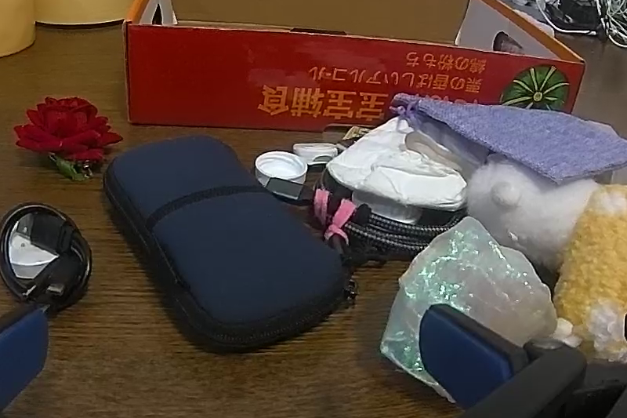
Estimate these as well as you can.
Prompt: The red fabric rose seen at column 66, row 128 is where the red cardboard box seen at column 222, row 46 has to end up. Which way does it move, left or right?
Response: Left

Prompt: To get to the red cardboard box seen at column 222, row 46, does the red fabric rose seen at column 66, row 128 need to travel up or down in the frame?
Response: Up

